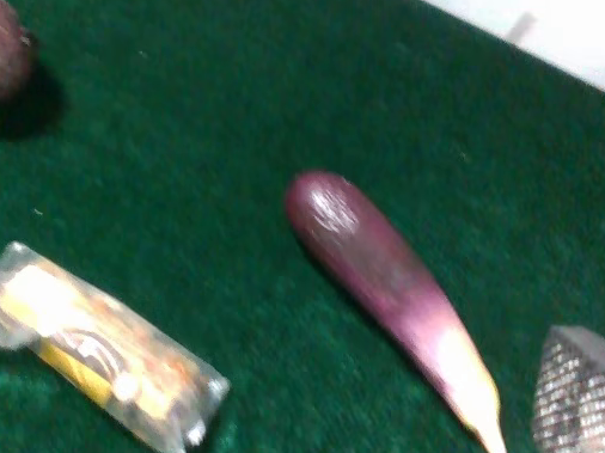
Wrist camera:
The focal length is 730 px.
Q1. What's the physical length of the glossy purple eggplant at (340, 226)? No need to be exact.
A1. 155 mm.

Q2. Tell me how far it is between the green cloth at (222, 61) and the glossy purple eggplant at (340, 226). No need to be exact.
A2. 141 mm.

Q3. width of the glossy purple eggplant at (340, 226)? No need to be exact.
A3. 34 mm.

